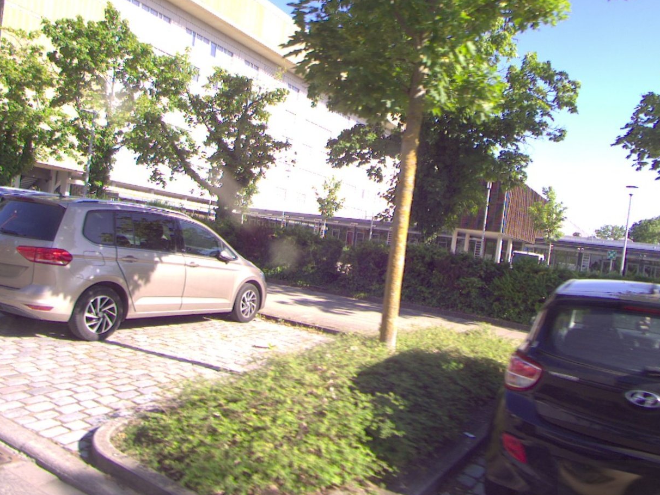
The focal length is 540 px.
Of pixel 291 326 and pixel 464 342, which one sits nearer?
pixel 464 342

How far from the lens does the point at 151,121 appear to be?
16167 mm

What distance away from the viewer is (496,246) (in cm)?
4408

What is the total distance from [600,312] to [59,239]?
5494 mm

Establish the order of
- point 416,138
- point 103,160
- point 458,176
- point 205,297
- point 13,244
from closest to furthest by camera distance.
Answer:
point 416,138
point 13,244
point 205,297
point 458,176
point 103,160

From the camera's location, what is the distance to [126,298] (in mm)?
6794

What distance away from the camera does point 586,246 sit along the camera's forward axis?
48.5 meters

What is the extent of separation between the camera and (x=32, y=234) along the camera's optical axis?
6096 mm

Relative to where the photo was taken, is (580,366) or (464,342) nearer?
(580,366)

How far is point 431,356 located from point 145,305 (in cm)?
390

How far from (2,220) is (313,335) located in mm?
4427

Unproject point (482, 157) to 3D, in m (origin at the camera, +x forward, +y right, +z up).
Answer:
(13.50, 3.85, 2.18)

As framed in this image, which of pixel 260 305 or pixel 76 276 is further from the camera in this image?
pixel 260 305

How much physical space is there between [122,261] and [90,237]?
0.55m

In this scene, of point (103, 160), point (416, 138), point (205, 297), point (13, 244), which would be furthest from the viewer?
point (103, 160)

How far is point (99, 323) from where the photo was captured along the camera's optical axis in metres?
6.52

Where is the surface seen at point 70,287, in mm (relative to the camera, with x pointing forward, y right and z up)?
(6123, -2907, -438)

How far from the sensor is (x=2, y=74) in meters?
25.6

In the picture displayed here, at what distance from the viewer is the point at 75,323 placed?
245 inches

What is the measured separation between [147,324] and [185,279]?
901mm

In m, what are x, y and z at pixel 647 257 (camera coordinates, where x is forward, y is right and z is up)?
(44.64, 26.92, -0.80)

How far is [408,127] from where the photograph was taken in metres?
4.93

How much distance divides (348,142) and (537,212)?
62.4ft
